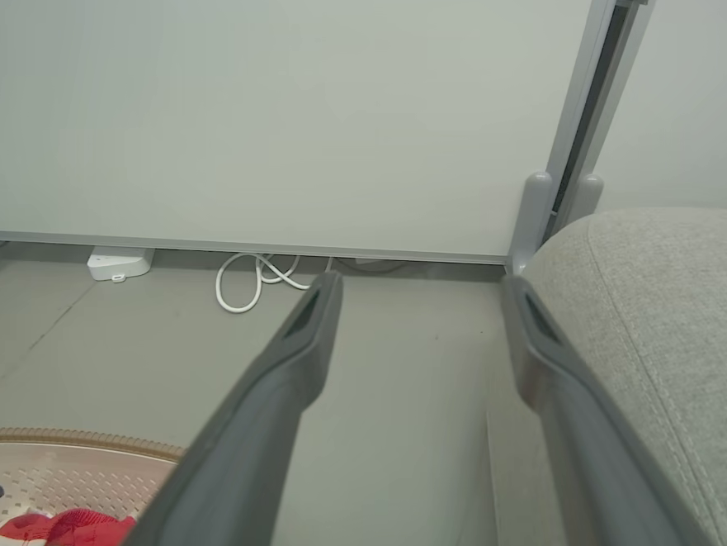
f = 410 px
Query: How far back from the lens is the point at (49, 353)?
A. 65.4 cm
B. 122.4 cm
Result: A
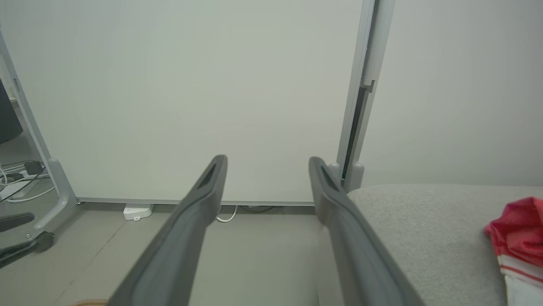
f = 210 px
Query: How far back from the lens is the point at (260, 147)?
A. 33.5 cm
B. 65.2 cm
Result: B
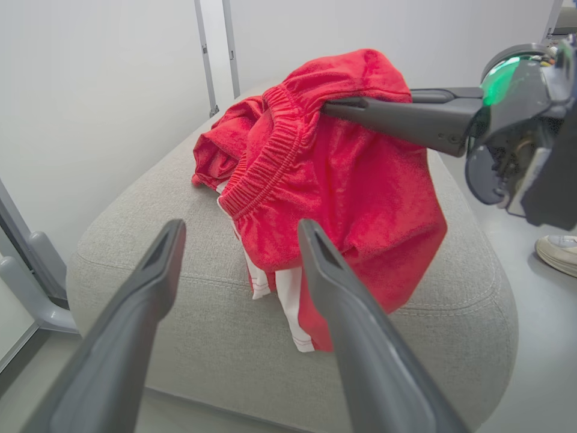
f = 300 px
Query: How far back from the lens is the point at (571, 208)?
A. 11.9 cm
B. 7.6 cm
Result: A
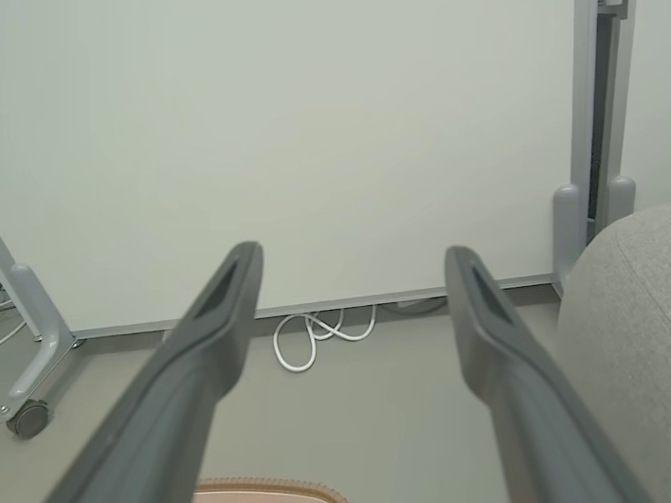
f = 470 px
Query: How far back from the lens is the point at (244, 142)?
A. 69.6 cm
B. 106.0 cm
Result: A
